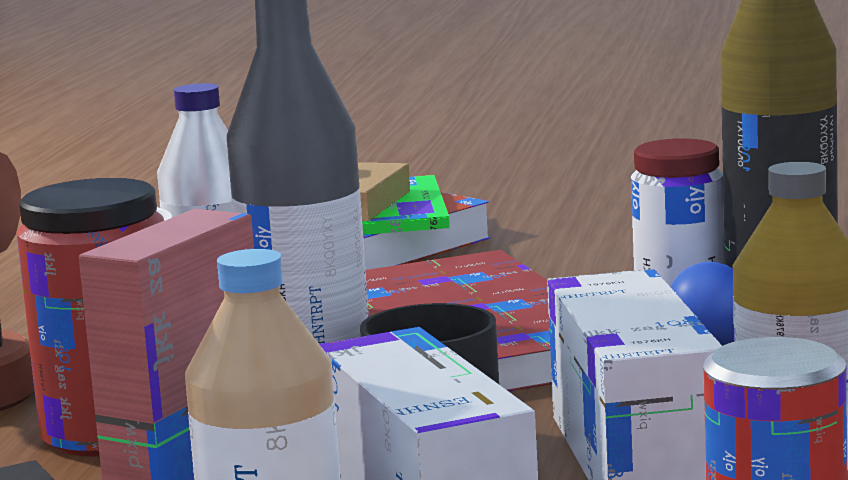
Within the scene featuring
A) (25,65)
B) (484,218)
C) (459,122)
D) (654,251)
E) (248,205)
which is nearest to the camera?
(248,205)

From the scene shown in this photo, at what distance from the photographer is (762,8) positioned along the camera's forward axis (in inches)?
53.27

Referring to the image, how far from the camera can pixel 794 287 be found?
1.083 m

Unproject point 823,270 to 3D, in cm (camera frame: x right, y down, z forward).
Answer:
(20.8, 1.6, 108.4)

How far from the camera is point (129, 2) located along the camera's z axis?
10.170ft

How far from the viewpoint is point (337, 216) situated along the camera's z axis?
3.956ft

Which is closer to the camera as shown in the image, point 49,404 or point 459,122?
point 49,404

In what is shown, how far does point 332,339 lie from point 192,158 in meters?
0.219

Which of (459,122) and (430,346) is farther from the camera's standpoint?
(459,122)

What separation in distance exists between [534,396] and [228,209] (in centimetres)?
24.7

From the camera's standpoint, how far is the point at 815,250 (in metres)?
1.087

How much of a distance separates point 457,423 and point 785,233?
0.222 m

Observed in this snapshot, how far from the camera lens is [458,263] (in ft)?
4.994

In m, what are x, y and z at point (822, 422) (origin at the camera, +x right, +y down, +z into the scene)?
(0.183, 0.084, 0.952)

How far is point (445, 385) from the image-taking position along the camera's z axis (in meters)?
1.041

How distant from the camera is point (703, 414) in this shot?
1100 millimetres

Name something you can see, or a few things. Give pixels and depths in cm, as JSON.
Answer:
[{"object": "box", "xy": [628, 376], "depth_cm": 108.9}]

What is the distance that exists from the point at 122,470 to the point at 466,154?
977 mm
